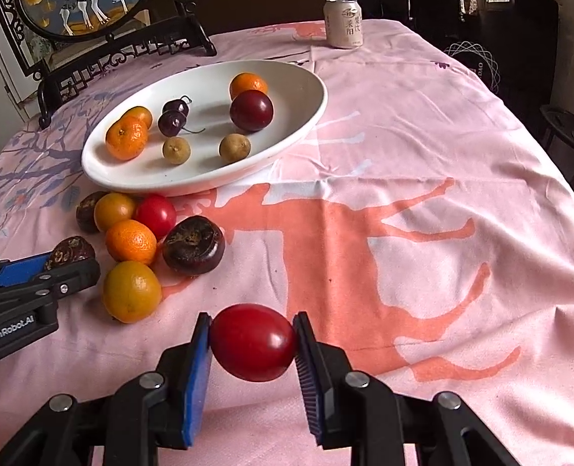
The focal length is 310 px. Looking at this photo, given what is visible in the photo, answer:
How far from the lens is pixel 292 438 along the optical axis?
0.390 feet

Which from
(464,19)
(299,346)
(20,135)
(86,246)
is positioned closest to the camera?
(299,346)

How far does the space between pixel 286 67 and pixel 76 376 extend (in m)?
0.36

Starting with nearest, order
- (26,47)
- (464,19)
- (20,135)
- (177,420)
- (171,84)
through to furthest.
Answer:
(177,420) → (171,84) → (20,135) → (26,47) → (464,19)

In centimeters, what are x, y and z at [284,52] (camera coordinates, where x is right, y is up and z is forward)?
(0.3, 30.4, 46.0)

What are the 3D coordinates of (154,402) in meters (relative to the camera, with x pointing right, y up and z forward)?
(-0.033, -0.044, 0.066)

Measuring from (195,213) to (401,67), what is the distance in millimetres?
344

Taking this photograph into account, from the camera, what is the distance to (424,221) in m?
0.20

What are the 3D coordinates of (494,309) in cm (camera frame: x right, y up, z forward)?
(12.3, -4.3, 14.8)

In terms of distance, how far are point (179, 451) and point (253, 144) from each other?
24.3 cm

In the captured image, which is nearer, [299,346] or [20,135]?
[299,346]

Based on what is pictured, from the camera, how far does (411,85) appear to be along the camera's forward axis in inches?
13.06

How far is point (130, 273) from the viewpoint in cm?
16.4

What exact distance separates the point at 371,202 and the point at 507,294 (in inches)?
4.47

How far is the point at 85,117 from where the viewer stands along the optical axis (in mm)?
419

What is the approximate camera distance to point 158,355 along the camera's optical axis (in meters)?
0.16

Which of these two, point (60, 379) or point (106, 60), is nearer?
point (60, 379)

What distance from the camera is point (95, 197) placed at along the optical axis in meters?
0.23

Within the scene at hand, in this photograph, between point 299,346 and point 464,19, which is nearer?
point 299,346

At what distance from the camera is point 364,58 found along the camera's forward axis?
38.2cm

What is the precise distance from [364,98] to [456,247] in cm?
21.0

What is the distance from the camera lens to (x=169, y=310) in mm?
176
